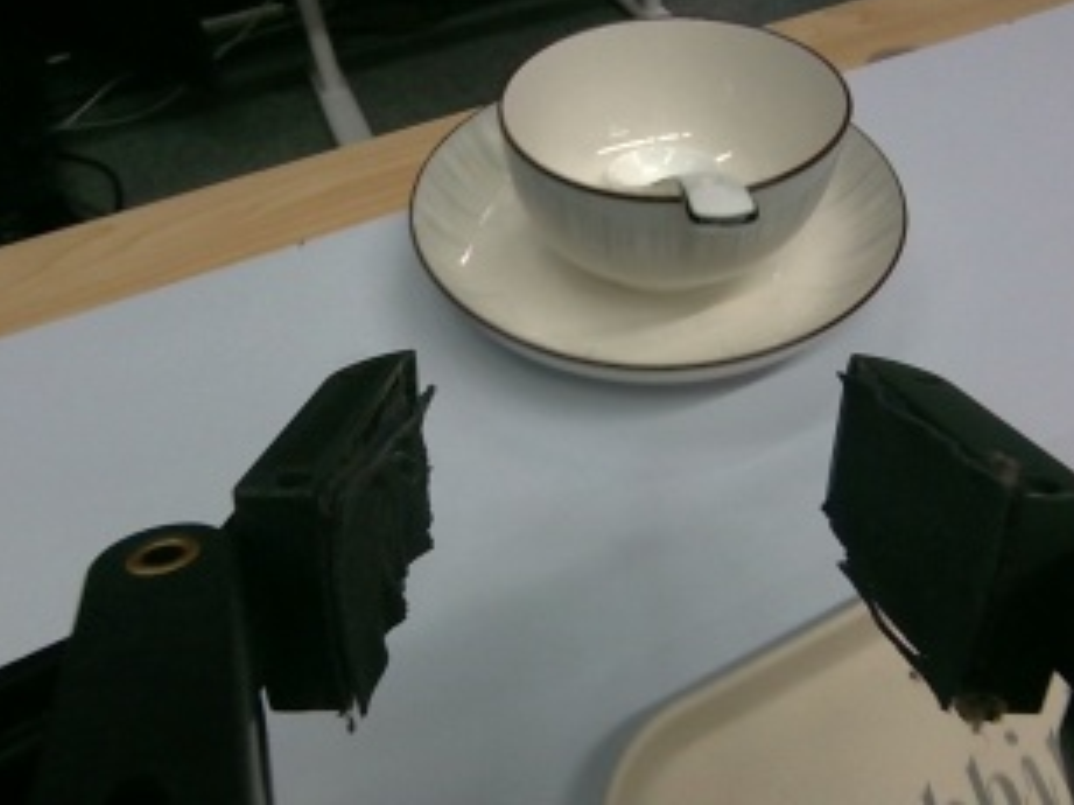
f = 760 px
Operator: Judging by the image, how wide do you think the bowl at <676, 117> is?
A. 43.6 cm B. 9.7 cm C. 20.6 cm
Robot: B.
